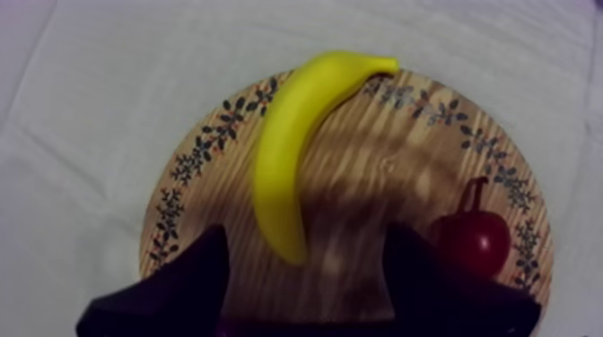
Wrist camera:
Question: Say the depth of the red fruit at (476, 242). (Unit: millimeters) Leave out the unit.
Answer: 195

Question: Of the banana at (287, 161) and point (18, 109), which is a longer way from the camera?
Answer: point (18, 109)

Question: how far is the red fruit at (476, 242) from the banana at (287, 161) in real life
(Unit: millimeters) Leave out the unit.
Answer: 132

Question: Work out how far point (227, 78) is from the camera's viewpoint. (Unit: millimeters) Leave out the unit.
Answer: 285

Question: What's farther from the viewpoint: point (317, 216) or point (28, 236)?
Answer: point (28, 236)

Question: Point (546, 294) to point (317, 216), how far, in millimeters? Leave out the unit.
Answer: 196

